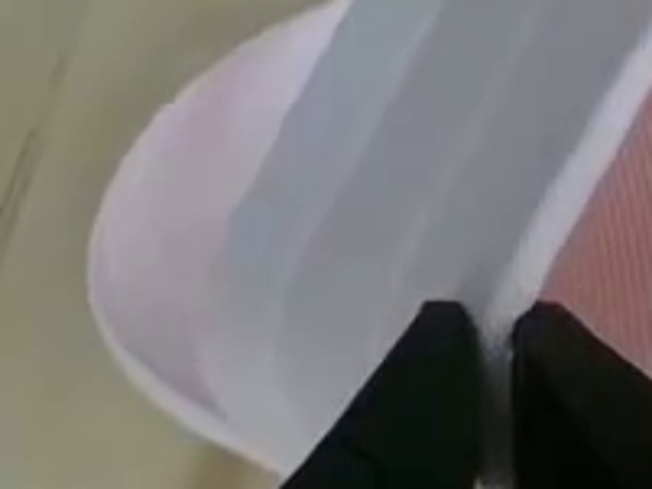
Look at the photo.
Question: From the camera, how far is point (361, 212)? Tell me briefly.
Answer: Measured from the camera, point (361, 212) is 13.3 cm away.

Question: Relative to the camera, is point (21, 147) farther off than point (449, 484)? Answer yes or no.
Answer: Yes.

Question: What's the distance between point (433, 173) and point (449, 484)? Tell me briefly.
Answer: Taking depth into account, point (433, 173) and point (449, 484) are 6.2 cm apart.

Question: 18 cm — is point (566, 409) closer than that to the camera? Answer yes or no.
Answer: Yes.

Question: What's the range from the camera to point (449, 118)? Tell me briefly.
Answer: Point (449, 118) is at a depth of 12.7 cm.

